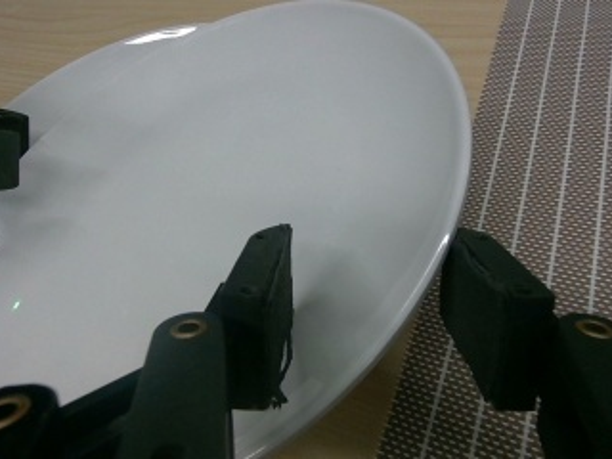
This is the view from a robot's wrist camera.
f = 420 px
Comparing the point at [308, 379] and the point at [297, 52], the smaller distance from the camera belongs to the point at [308, 379].
The point at [580, 75] sits 0.176 m from the camera.
As for the point at [454, 251] and the point at [588, 44], the farther away is the point at [588, 44].
In camera coordinates, the point at [163, 96] has a depth of 0.208 m.
The vector from the point at [163, 96] to the point at [297, 52] has a length of 0.071 m.
The camera is separated from the point at [215, 196] by 0.175 m.
